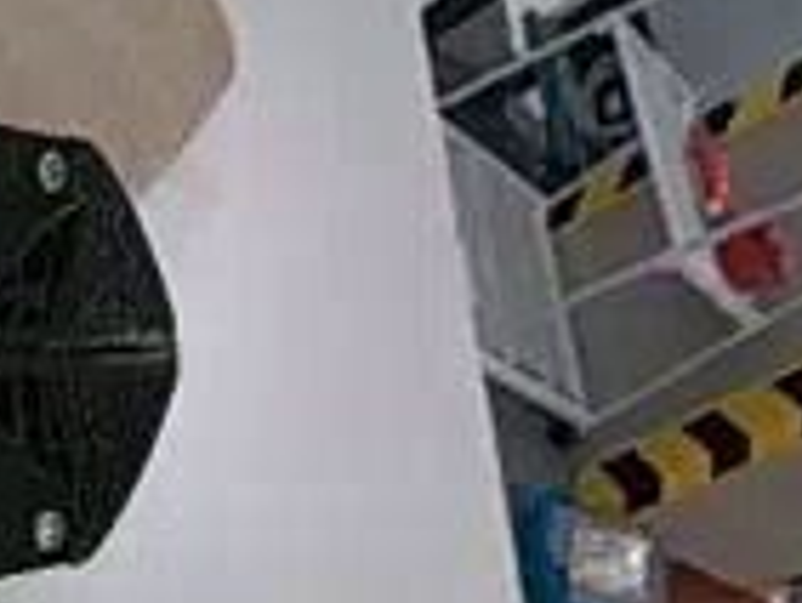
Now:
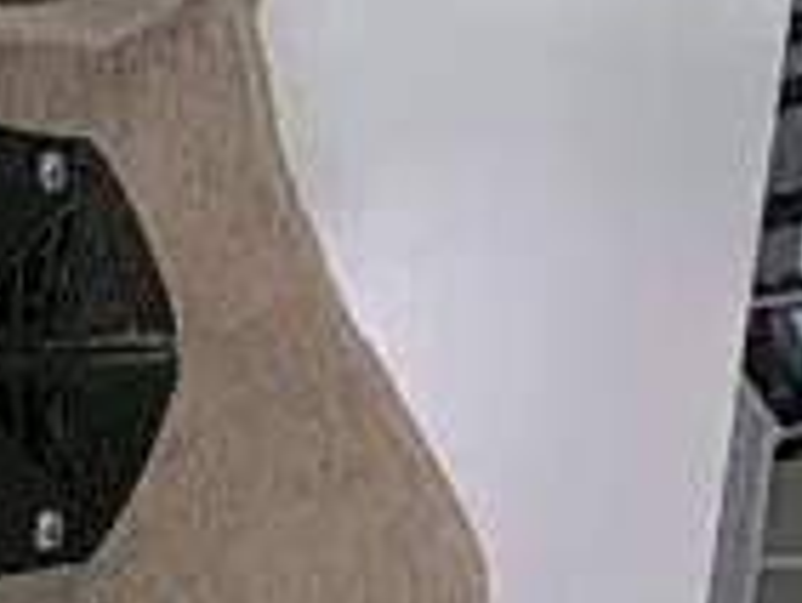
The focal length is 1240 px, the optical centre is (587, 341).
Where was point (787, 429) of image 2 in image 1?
[552, 198]
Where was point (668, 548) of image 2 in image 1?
[387, 85]
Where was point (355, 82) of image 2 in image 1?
out of view
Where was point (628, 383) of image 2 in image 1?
out of view
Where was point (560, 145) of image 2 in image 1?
out of view
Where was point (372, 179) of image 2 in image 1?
out of view
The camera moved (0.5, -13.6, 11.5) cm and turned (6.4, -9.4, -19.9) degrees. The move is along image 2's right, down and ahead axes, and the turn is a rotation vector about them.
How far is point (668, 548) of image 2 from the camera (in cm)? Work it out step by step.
In image 1: (387, 85)
Lens distortion: small
With the camera's turn undone = (387, 85) rotated by (-6.4, 9.4, 19.9) degrees = (663, 209)
Disparity in y = 209 - 548 = -339 px
Pixels from centre = 209 - 341 = -132 px
Depth = (focal length × move down - pixels from centre × move ahead) / disparity = (1240 × (-13.6) - (-132) × 11.5) / (-339) = (-16864 - (-1518)) / (-339) = -15346 / (-339) = 45.3 cm
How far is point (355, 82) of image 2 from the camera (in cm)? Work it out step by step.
In image 1: out of view, so can't triangulate
Depth ≈ 34.6 cm
